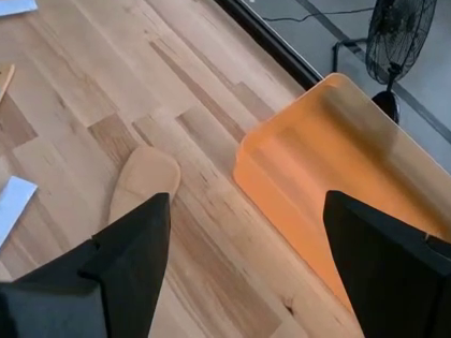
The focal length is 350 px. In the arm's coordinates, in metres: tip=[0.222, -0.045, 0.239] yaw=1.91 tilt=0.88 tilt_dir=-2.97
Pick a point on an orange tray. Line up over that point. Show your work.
Orange tray: pixel (364, 178)
Where the gripper would land: (177, 292)
Offset right in the image ≈ 0.232 m
Offset up in the image ≈ 0.142 m
Image right, in the arm's axes = (cos(yaw), sin(yaw)) = (cos(1.91), sin(1.91)) = (-0.333, 0.943)
Image up, in the arm's axes = (-sin(yaw), cos(yaw)) = (-0.943, -0.333)
Move = offset right · image right + offset up · image up = 0.232 · (-0.333, 0.943) + 0.142 · (-0.943, -0.333) = (-0.211, 0.171) m
Target = tip + move = (0.222, -0.045) + (-0.211, 0.171) = (0.011, 0.126) m
Length of the move = √((-0.211)² + 0.171²) = 0.272 m
Lined up before the move (within 0.02 m)? 0.272 ≥ 0.02, so no
